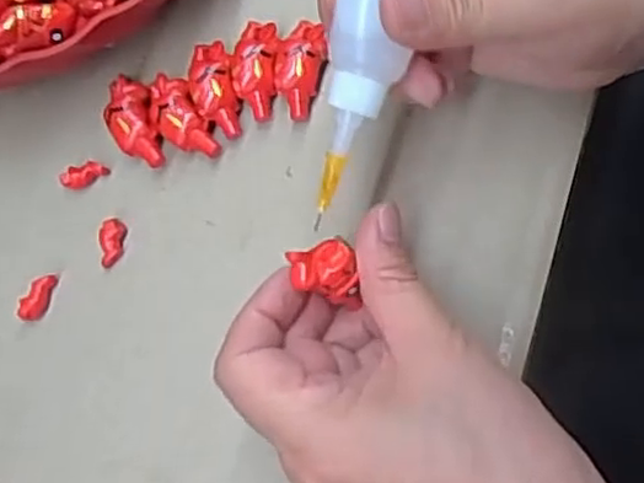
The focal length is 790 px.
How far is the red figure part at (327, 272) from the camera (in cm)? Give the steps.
Edges: (288, 270), (358, 270)
True size ≈ 2.2 cm
Apparent size = 358 - 288 = 70 px
Depth = focal length × true size / apparent size = 790 × 2.2 / 70 = 24.8 cm
